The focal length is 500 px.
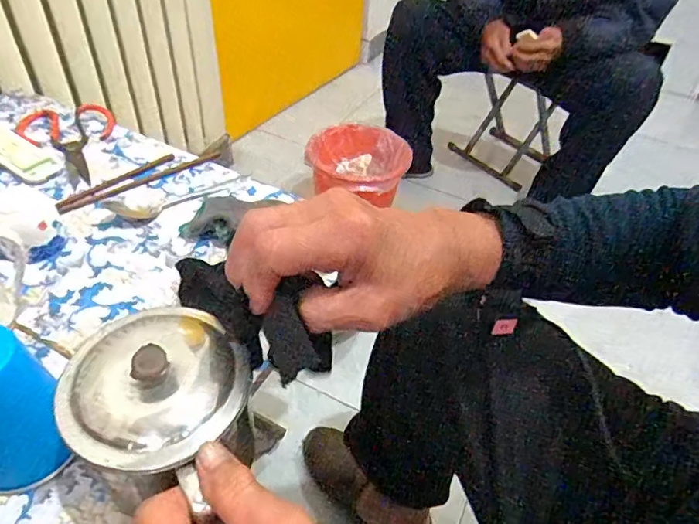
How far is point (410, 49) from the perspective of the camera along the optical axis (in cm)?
136.3

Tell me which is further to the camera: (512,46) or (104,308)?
(512,46)

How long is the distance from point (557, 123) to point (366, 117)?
76.8 centimetres

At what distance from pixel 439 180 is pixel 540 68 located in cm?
45.6

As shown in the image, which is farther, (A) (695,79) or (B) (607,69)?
(A) (695,79)

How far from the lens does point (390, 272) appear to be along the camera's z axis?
29.5cm

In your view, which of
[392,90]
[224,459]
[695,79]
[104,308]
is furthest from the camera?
[695,79]

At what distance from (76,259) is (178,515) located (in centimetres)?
34.8

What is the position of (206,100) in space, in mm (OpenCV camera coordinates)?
(-352, -397, 1228)

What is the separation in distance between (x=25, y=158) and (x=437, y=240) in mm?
548

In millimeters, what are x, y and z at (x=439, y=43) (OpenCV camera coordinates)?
(239, -579, 1328)

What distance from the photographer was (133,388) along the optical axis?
0.29 meters

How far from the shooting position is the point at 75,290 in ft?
1.59

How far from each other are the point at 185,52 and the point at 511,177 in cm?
109.0

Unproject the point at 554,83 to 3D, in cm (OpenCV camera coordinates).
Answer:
(55.1, -48.1, 135.2)

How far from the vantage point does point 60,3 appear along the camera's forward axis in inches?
32.57

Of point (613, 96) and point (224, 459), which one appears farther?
point (613, 96)

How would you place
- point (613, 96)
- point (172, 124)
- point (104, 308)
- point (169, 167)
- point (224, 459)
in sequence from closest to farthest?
point (224, 459), point (104, 308), point (169, 167), point (172, 124), point (613, 96)

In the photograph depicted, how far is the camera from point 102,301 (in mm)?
476

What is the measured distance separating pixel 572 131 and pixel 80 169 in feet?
4.18

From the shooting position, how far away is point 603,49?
4.019ft

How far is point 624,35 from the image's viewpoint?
3.963 ft

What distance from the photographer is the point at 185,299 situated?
1.518ft
